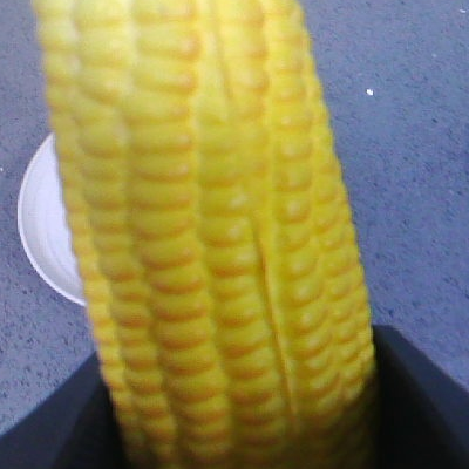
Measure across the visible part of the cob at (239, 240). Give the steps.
True size ~ 4.4 cm
Opposite edges: (80, 273), (351, 217)
Apparent size = sqrt((351 - 80)**2 + (273 - 217)**2) = 277 px
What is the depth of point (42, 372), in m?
0.408
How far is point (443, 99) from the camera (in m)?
0.477
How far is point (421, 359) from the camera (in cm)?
9.7
